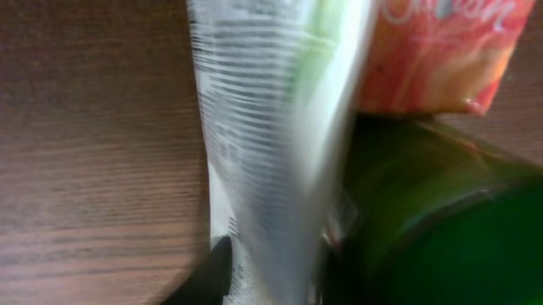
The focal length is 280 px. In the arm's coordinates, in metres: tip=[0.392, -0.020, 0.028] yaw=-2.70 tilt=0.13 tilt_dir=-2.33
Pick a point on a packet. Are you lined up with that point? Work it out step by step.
Packet: at (444, 43)
Where the gripper would land: (268, 252)
Gap right in the picture ≈ 0.063 m
Gap up in the picture ≈ 0.068 m
Picture right, in the arm's axes = (cos(yaw), sin(yaw)) = (cos(-2.70), sin(-2.70)) = (-0.904, -0.427)
Picture up, in the arm's axes = (-sin(yaw), cos(yaw)) = (0.427, -0.904)
Move = gap right · picture right + gap up · picture up = 0.063 · (-0.904, -0.427) + 0.068 · (0.427, -0.904) = (-0.028, -0.088) m
New position = tip + move = (0.392, -0.020) + (-0.028, -0.088) = (0.364, -0.108) m
Length of the move = √((-0.028)² + (-0.088)²) = 0.092 m
Lined up (within 0.02 m)? 0.092 ≥ 0.02, so no
